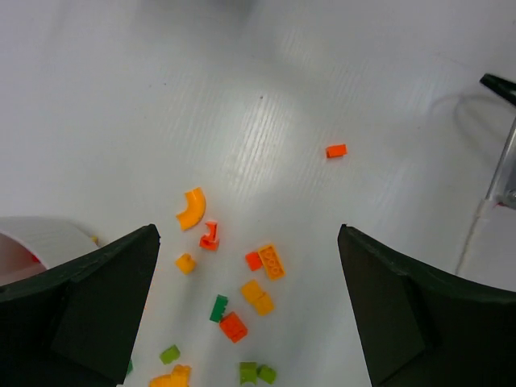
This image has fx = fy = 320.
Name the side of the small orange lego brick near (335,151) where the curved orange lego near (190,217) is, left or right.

left

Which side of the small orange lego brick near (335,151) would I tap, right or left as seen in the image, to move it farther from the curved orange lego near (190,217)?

left

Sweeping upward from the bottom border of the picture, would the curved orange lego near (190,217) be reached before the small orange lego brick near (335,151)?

yes

